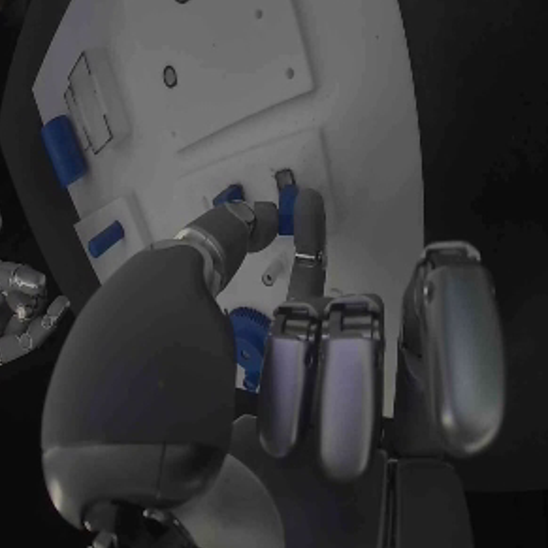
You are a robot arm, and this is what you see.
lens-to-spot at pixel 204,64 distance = 13 centimetres
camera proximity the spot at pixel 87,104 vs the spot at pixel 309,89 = The spot at pixel 309,89
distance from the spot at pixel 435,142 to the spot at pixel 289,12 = 9 centimetres
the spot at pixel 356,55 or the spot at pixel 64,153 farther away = The spot at pixel 64,153
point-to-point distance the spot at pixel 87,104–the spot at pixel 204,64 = 13 centimetres
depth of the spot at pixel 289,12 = 10 centimetres
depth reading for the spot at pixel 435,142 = 12 centimetres
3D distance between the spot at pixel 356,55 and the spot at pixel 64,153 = 28 centimetres
